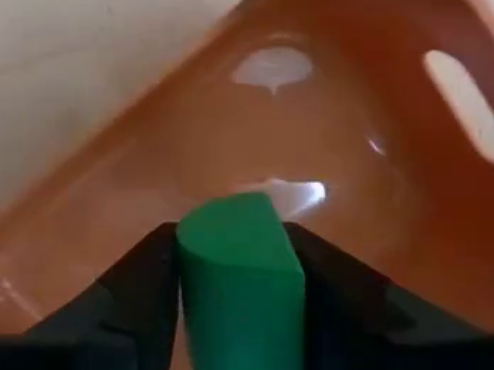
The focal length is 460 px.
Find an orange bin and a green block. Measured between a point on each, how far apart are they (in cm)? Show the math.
Orange bin: at (466, 206), depth ~ 13.1 cm
Green block: at (239, 288), depth ~ 7.8 cm
Difference in the image plane ~ 7.2 cm
Depth difference = 13.1 - 7.8 = 5.3 cm
Straight-line distance = sqrt(difference in the image plane**2 + depth difference**2) = sqrt(7.2**2 + 5.3**2) = 8.9 cm
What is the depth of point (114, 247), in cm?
15.0
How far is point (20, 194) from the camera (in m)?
0.14
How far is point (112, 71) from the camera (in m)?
0.14
